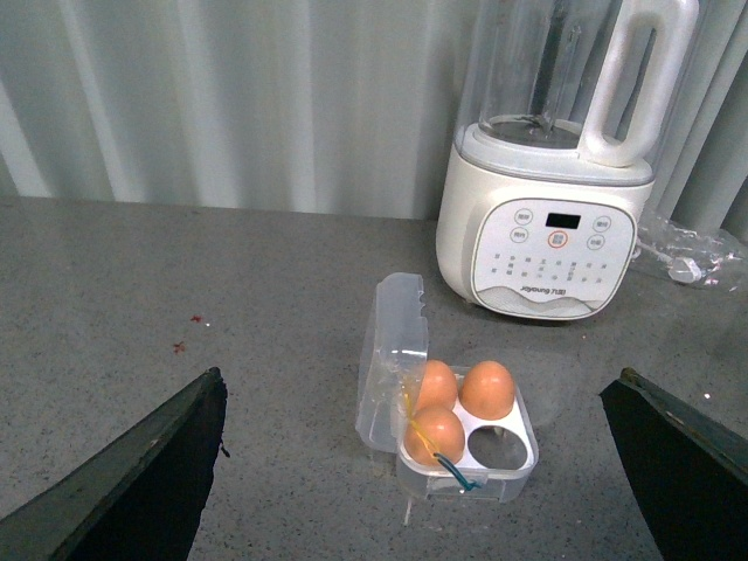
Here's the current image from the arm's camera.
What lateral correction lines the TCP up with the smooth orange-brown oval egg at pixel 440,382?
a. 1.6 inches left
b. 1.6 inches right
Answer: b
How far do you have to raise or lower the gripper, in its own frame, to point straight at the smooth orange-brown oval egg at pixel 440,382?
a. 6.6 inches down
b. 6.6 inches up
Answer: a
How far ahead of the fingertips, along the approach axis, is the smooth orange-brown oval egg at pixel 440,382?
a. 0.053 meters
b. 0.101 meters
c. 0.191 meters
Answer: c
